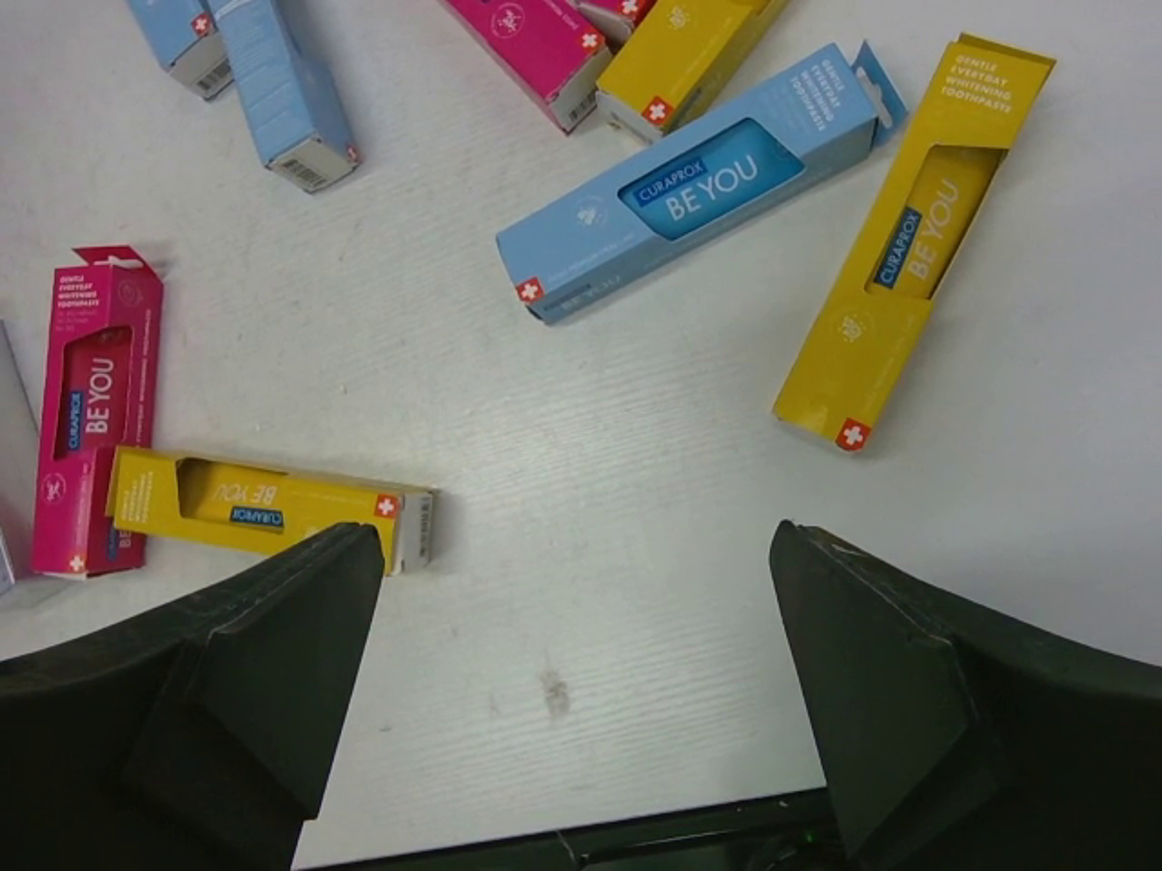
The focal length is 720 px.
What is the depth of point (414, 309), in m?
0.351
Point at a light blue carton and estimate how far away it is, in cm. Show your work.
Pixel: (805, 126)
Opposite edges: (516, 286), (889, 78)
Span in pixels = sqrt((889 - 516)^2 + (286 - 78)^2) = 427 px
Actual span: about 16.9 cm
Depth = focal length * actual span / span in pixels = 720 * 16.9 / 427 = 28.5 cm
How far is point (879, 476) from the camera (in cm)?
28.8
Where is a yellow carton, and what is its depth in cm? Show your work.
Pixel: (970, 117)
Opposite edges: (813, 433), (1005, 48)
Span in pixels = sqrt((1005 - 813)^2 + (433 - 48)^2) = 430 px
Actual span: about 15.7 cm
Depth = focal length * actual span / span in pixels = 720 * 15.7 / 430 = 26.3 cm
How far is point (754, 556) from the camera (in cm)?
29.8
